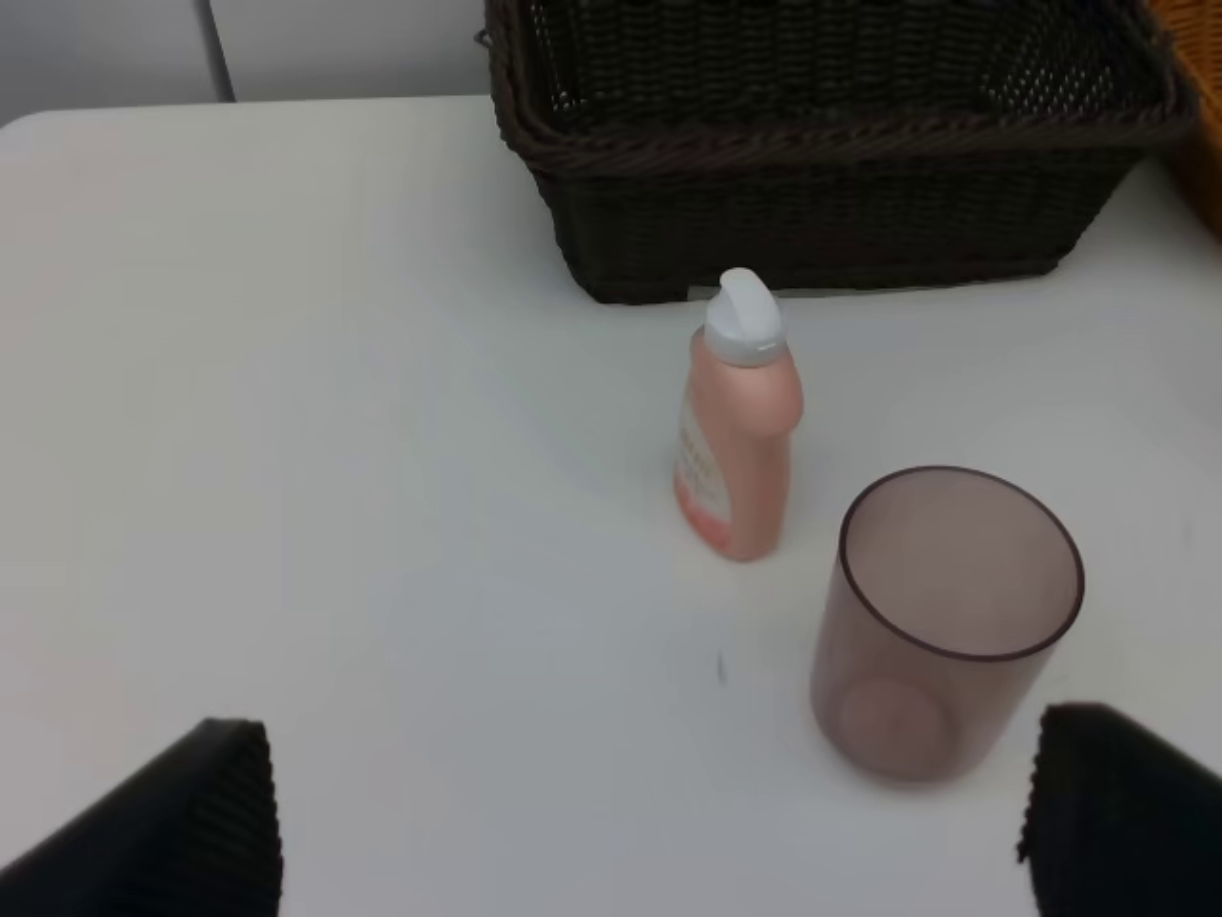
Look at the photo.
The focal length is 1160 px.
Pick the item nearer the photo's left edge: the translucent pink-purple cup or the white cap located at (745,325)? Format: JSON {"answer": "the white cap"}
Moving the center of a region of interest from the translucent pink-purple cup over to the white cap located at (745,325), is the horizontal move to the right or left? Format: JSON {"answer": "left"}
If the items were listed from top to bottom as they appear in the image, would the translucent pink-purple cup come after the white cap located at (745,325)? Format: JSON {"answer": "yes"}
